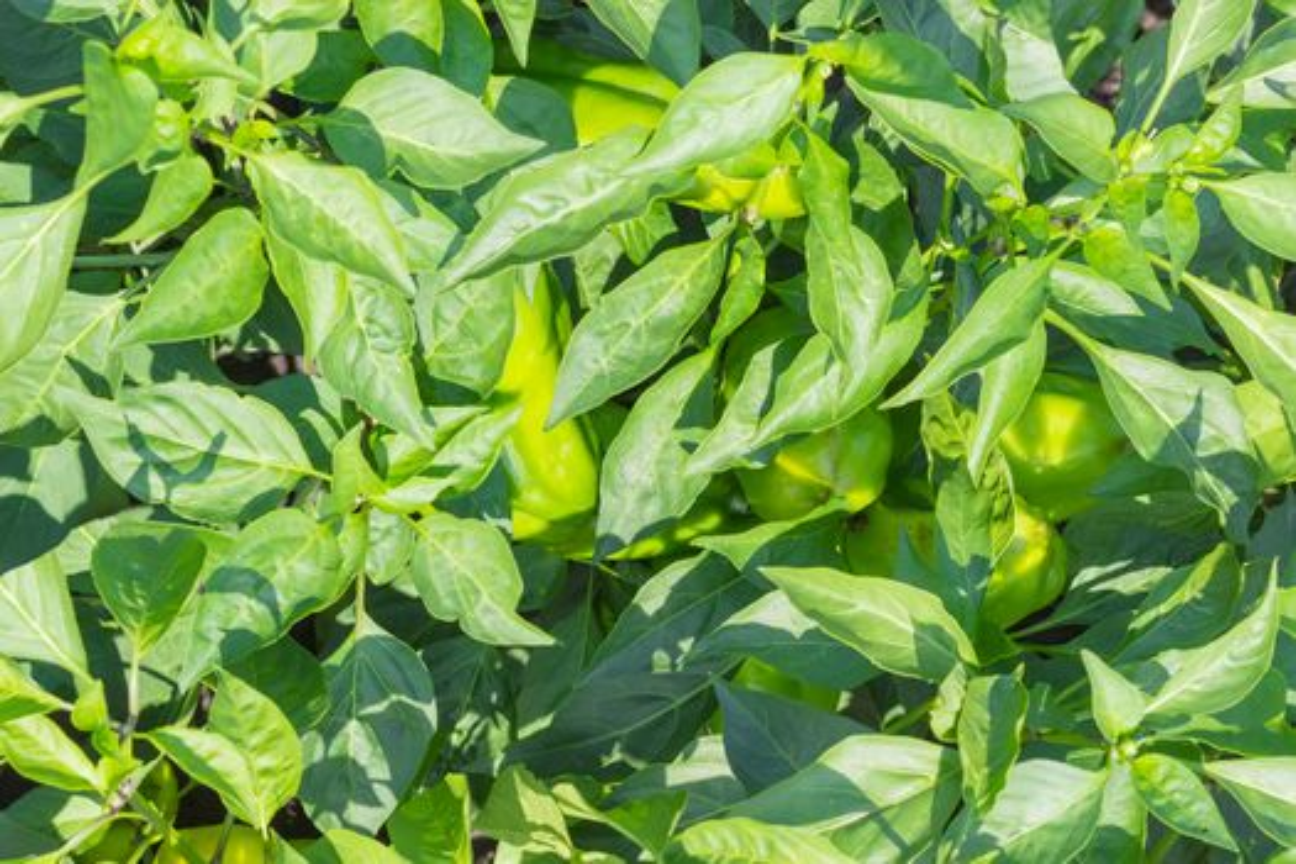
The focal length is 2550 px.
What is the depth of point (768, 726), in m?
1.019
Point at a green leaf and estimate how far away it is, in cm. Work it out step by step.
Location: (193, 448)
Edges: (62, 398), (312, 475)
Size in the image = √((312 − 62)² + (475 − 398)²) = 262 px
Actual size ≈ 9.8 cm
Distance = focal length × actual size / size in the image = 2550 × 9.8 / 262 = 95.4 cm
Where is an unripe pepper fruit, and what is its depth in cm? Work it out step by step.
Location: (1062, 445)
Edges: (1045, 514), (1080, 378)
Size in the image = √((1080 − 1045)² + (514 − 378)²) = 140 px
Actual size ≈ 5.9 cm
Distance = focal length × actual size / size in the image = 2550 × 5.9 / 140 = 107.5 cm
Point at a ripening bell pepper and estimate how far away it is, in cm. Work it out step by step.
Location: (534, 445)
Edges: (539, 272), (559, 549)
Size in the image = √((559 − 539)² + (549 − 272)²) = 278 px
Actual size ≈ 11.6 cm
Distance = focal length × actual size / size in the image = 2550 × 11.6 / 278 = 106.4 cm
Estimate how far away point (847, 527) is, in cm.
110.3
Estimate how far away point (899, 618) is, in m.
0.945
